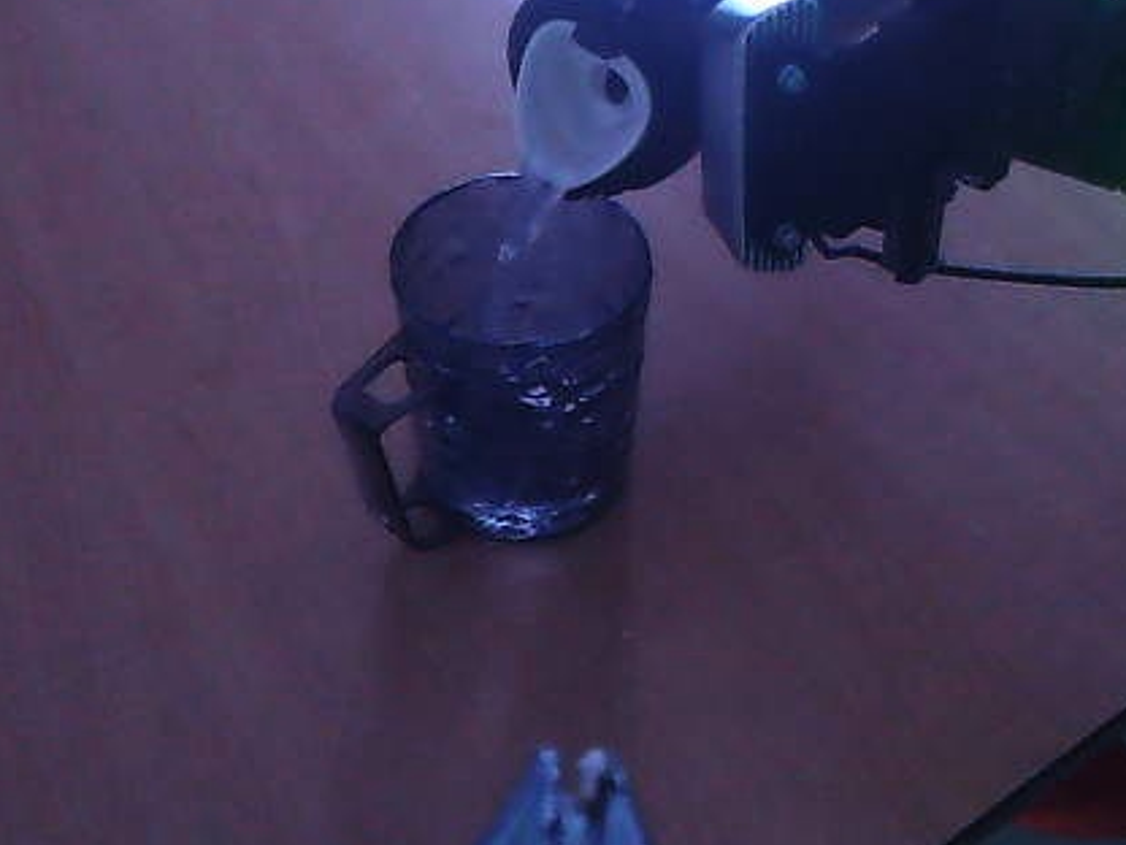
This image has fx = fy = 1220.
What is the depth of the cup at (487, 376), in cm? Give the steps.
Actual size ≈ 11.4 cm
Opposite edges: (470, 528), (511, 178)
Size in the image = √((511 − 470)² + (528 − 178)²) = 352 px
Depth = focal length × actual size / size in the image = 1220 × 11.4 / 352 = 39.5 cm
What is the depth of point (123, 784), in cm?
34.6
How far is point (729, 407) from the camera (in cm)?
46.1
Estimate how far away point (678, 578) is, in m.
0.406
